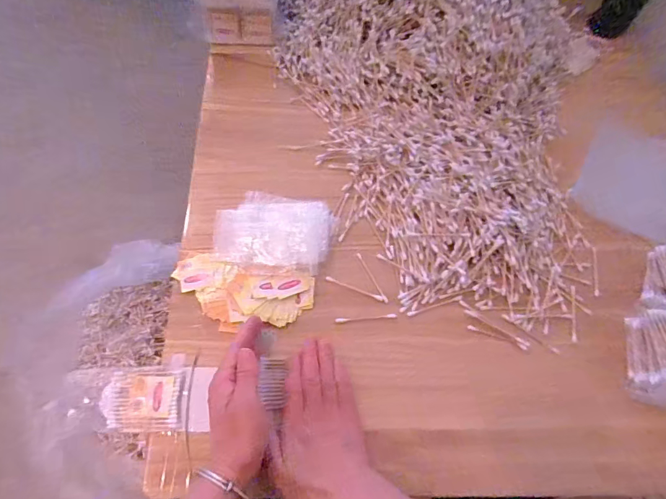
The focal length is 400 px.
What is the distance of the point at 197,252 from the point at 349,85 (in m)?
0.335

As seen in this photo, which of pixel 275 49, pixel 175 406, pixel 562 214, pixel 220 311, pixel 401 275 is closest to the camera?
pixel 175 406

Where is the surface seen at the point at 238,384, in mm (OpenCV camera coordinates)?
(-85, 121, 355)

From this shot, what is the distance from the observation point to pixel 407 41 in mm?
597

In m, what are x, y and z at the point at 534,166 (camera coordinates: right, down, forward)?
(0.273, -0.112, 0.566)

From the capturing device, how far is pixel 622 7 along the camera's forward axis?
66.5 centimetres

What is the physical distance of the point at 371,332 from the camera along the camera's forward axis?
46.0 centimetres

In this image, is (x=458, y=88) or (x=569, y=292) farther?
(x=458, y=88)

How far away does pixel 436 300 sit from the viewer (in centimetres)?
48.6

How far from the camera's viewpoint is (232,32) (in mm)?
629

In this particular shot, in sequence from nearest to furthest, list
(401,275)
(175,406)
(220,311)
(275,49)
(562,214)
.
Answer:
(175,406) < (220,311) < (401,275) < (562,214) < (275,49)

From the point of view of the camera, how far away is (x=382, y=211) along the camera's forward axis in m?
0.526

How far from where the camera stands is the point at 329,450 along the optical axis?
0.369 meters

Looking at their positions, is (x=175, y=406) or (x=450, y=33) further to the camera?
(x=450, y=33)

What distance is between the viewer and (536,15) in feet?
1.924

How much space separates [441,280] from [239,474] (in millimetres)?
300

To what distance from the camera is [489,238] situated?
498mm

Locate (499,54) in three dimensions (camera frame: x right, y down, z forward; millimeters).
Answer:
(225, -265, 562)

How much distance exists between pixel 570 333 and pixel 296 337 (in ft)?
1.033

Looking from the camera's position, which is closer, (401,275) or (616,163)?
(401,275)

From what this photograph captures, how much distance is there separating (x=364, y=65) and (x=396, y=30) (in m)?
0.075

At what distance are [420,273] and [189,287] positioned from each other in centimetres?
27.4

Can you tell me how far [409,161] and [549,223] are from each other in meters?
0.196
